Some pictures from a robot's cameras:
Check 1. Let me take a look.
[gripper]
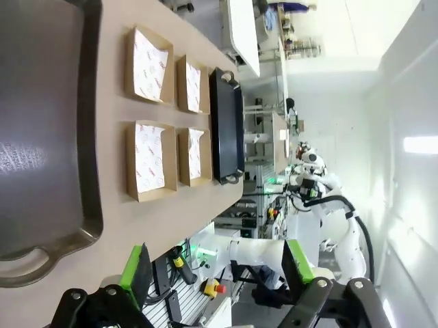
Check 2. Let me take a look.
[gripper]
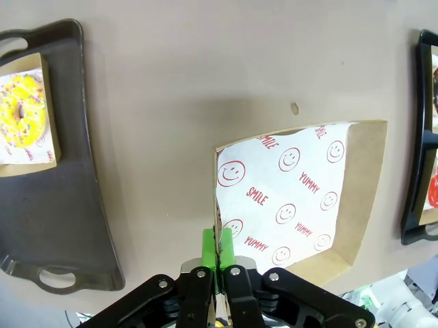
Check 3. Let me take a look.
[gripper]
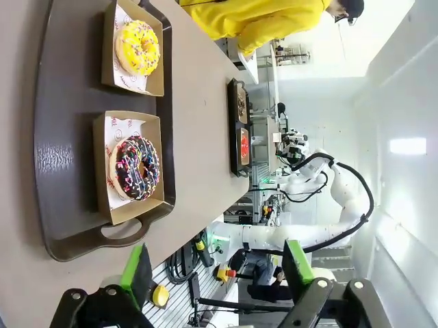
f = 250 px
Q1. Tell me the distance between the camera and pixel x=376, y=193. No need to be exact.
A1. around 3.5 m

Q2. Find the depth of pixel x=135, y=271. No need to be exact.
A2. around 0.1 m

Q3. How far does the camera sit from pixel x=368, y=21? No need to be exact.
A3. around 3.3 m

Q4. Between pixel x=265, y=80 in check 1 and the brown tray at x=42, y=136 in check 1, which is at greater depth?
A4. pixel x=265, y=80 in check 1

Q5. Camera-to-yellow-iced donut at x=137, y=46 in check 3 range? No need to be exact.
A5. around 0.3 m

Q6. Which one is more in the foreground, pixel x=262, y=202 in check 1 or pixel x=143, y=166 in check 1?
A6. pixel x=143, y=166 in check 1

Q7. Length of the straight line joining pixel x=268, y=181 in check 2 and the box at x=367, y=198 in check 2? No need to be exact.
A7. around 0.1 m

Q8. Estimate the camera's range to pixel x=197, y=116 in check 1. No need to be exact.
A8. around 0.7 m

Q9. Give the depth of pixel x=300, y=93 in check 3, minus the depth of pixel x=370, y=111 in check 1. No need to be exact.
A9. 0.6 m

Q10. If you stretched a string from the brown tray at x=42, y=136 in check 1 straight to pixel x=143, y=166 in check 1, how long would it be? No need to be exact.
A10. around 0.2 m

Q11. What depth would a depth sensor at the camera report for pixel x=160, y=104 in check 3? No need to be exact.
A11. around 0.4 m

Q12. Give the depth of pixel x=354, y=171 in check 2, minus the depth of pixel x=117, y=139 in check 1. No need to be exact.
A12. -0.2 m

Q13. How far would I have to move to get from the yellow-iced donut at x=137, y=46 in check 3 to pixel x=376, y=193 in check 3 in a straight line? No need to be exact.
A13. around 4.2 m

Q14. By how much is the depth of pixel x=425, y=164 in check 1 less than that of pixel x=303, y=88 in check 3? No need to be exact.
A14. 2.2 m

